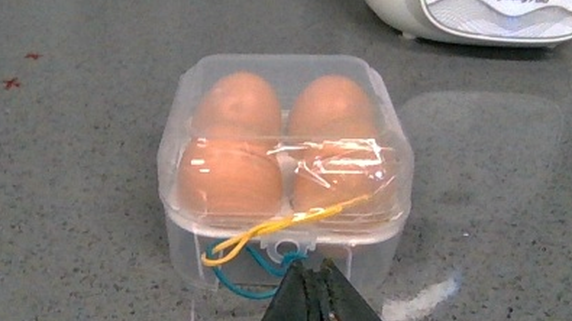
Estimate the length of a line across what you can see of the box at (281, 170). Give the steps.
Physical size ~ 9.9 cm
Opposite edges: (158, 170), (411, 172)
Size in the image = sqrt((411 - 158)**2 + (172 - 170)**2) = 253 px
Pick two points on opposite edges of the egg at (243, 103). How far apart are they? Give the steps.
Physical size ~ 3.7 cm
Opposite edges: (200, 101), (279, 105)
Size in the image = sqrt((279 - 200)**2 + (105 - 101)**2) = 79 px
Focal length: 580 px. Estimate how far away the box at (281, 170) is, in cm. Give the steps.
Distance from the camera = focal length * physical size / size in the image = 580 * 9.9 / 253 = 22.7 cm
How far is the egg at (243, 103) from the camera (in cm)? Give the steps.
Distance from the camera = focal length * physical size / size in the image = 580 * 3.7 / 79 = 27.2 cm
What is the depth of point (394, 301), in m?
0.24
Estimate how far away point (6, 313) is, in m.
0.22
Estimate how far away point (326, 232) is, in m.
0.22
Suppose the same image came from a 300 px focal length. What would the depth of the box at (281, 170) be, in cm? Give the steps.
Distance from the camera = focal length * physical size / size in the image = 300 * 9.9 / 253 = 11.7 cm
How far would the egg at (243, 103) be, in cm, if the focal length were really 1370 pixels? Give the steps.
Distance from the camera = focal length * physical size / size in the image = 1370 * 3.7 / 79 = 64.2 cm
